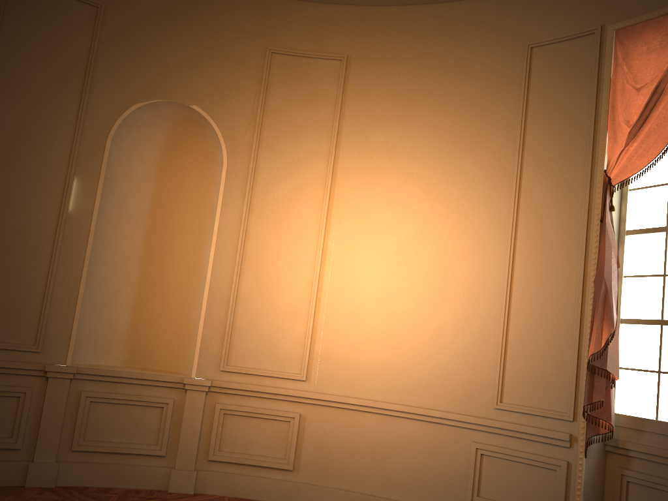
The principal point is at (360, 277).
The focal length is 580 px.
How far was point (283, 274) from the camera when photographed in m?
4.84

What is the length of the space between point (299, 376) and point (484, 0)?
3.44 m

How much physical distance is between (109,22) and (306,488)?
4071 millimetres

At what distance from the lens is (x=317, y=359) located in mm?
4721

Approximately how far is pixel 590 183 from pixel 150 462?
3.93 m

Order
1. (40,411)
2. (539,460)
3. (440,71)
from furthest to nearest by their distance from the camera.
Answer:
(440,71) > (40,411) > (539,460)

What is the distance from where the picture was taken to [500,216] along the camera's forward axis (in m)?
4.41

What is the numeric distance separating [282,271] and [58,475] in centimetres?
228

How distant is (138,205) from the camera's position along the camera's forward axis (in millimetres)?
5086

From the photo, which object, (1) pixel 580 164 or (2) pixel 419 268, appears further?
(2) pixel 419 268

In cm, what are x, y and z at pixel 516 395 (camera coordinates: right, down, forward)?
(111, 84, 412)

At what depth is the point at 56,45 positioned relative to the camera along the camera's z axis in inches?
177

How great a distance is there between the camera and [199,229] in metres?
5.12

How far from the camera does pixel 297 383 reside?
471 cm

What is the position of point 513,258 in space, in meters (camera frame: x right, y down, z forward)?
(1.13, -0.14, 4.30)

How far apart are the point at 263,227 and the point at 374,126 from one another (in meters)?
1.27

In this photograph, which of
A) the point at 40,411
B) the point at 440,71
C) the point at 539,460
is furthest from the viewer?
the point at 440,71

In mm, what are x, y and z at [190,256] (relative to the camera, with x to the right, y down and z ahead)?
(-1510, -182, 5123)

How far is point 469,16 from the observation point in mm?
4810

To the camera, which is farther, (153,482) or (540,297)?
(153,482)

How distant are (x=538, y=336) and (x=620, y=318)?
0.56 metres

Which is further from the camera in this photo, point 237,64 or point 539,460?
point 237,64

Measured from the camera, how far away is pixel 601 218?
12.8 ft
